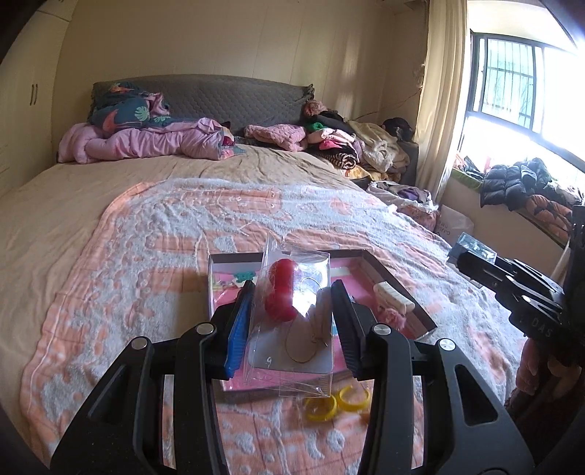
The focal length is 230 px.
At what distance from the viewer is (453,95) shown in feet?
3.99

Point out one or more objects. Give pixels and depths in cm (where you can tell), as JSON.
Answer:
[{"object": "clear bag", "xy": [292, 329]}, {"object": "tray", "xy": [354, 281], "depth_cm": 40.1}]

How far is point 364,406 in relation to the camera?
173 millimetres

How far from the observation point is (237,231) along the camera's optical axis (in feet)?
1.60

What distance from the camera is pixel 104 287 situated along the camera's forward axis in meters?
0.26

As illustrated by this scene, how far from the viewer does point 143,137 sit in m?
1.00

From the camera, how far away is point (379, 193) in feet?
4.89

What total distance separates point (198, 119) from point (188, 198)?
0.77m

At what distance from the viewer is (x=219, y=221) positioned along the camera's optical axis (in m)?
0.52

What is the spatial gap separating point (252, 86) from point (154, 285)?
6.607ft

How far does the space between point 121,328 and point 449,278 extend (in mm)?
658

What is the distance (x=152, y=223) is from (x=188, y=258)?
168mm

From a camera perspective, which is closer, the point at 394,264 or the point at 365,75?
the point at 394,264

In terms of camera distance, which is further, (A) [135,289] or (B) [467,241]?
(A) [135,289]

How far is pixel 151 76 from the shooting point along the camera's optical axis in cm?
142.6

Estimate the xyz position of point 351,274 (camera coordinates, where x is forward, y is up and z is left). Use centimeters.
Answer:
(41.9, -8.1, -11.6)

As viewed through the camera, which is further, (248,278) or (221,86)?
(221,86)

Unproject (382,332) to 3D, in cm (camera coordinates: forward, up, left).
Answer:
(7.3, -3.7, -3.3)
